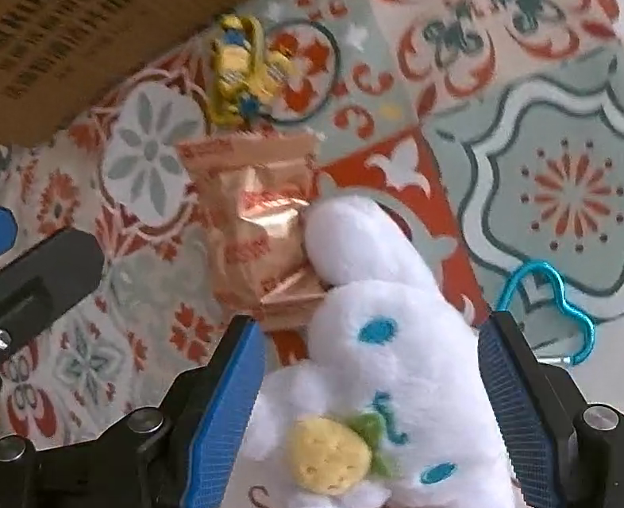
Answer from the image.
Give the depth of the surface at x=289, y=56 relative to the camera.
21.5 centimetres
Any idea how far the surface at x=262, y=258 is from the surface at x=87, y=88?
16.6 centimetres
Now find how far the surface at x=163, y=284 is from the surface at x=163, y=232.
2.6 centimetres
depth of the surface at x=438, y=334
14.3 centimetres
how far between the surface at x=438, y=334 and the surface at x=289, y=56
14.5 centimetres
